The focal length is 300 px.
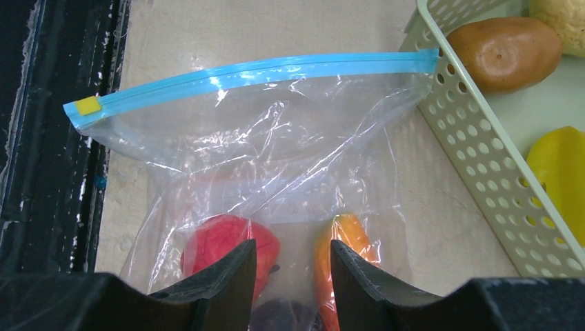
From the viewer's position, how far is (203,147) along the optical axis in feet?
0.864

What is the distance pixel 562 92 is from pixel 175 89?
0.338 metres

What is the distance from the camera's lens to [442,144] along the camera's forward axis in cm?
26.3

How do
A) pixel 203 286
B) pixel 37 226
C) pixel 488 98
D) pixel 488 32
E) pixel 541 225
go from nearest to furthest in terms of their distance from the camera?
pixel 203 286 < pixel 541 225 < pixel 488 32 < pixel 37 226 < pixel 488 98

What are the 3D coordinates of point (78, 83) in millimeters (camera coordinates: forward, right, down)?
(265, -196, -77)

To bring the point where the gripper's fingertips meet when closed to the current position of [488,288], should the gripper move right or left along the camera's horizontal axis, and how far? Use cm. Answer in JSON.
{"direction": "right", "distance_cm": 2.4}

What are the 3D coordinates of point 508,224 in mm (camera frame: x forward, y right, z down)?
(233, 165, 43)

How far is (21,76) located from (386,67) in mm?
309

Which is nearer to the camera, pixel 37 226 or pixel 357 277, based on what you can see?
pixel 357 277

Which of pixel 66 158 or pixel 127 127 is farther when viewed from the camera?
pixel 66 158

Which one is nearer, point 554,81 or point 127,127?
point 127,127

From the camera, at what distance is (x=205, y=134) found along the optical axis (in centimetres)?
26.5

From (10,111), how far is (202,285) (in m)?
0.293

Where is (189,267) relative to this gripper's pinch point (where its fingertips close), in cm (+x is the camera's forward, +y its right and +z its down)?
(4.9, -6.9, 2.8)

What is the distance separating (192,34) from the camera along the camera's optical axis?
0.278 meters

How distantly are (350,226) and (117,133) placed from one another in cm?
17.8

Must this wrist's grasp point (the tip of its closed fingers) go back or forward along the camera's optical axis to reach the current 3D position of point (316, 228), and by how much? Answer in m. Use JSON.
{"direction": "forward", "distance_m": 0.109}

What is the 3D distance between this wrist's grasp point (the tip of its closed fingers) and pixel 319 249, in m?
0.079

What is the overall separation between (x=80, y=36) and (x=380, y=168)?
0.298 metres

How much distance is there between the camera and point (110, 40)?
272 millimetres

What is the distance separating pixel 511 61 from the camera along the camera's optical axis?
0.731 ft

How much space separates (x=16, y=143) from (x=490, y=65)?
394 millimetres

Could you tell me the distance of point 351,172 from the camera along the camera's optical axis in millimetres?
263

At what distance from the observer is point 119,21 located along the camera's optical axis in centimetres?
27.6

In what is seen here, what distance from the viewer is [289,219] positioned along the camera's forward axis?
257 mm

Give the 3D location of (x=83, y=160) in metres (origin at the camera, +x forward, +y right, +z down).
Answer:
(0.256, -0.185, -0.008)

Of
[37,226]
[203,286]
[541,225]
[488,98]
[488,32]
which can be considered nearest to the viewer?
[203,286]
